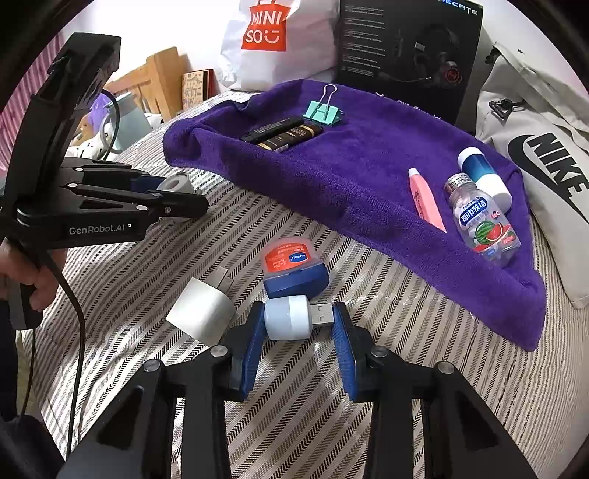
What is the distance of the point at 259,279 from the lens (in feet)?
0.454

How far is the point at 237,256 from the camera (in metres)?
0.149

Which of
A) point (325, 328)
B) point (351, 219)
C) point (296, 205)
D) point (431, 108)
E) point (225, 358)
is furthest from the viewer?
point (431, 108)

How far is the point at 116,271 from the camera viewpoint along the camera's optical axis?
142 mm

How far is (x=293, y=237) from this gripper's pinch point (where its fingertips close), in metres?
0.045

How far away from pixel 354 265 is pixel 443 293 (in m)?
0.065

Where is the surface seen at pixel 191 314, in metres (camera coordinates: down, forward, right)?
(0.032, 0.100, -0.053)

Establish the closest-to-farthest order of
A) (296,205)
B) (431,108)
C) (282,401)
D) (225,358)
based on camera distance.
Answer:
(225,358) < (282,401) < (296,205) < (431,108)

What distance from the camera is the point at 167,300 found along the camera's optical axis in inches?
5.11

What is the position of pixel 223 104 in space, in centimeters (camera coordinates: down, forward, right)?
(-16.9, 21.2, -8.8)

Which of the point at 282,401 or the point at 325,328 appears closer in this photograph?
the point at 282,401

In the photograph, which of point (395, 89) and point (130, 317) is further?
point (395, 89)

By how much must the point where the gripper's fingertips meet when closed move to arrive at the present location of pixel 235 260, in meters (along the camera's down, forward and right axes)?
(-0.030, 0.018, -0.044)

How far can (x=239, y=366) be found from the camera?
0.068 meters

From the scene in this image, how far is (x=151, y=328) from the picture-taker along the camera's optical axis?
118 millimetres

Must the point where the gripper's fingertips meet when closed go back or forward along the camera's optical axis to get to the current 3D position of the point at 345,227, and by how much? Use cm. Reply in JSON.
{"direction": "forward", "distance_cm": 2.0}

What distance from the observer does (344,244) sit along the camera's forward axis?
15.1cm

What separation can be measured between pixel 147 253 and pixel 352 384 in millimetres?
168

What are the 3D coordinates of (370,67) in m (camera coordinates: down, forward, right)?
(-0.282, 0.251, 0.110)

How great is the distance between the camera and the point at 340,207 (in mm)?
140

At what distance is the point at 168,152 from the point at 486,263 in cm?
29.4

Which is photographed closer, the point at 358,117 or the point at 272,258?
the point at 272,258

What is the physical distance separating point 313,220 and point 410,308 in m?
0.090

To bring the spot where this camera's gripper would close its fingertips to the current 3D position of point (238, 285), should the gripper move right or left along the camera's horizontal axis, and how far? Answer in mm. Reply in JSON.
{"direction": "left", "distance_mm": 39}

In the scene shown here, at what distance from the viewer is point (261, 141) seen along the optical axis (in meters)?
0.215

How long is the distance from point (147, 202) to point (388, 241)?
155 millimetres

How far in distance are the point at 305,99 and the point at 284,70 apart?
0.082 m
